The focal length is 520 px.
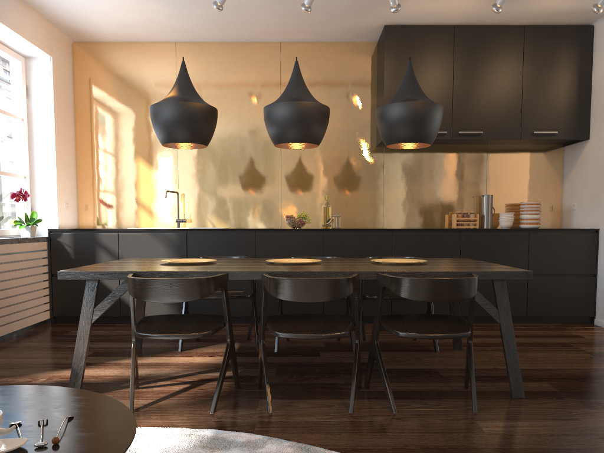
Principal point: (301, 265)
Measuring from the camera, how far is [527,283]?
4.82 m

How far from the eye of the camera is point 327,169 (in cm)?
543

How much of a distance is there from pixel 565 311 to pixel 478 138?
1.81 metres

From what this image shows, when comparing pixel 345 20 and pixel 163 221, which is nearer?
pixel 345 20

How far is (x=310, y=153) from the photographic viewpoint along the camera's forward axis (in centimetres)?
542

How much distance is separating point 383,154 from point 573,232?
77.0 inches

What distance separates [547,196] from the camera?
5.45 metres

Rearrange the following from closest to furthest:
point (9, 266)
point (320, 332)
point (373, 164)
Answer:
point (320, 332) → point (9, 266) → point (373, 164)

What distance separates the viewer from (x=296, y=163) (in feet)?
17.8

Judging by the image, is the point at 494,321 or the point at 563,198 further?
the point at 563,198

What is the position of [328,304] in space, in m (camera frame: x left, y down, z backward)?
(-0.24, 0.36, -4.84)

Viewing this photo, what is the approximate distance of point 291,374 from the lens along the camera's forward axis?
3.21 meters

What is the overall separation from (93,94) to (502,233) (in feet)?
14.1

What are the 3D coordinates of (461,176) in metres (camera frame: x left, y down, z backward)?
(-1.66, -0.93, -5.44)

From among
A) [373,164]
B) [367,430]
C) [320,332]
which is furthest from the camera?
[373,164]

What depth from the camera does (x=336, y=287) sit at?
8.13 feet

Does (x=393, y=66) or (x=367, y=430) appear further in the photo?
(x=393, y=66)

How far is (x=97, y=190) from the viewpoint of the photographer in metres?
5.45

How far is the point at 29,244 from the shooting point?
449cm

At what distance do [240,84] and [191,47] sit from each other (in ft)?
2.04

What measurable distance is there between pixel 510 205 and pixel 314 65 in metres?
2.51

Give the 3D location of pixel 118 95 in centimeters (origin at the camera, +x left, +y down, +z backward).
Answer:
(189, -176, -538)

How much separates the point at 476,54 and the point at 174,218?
338 centimetres
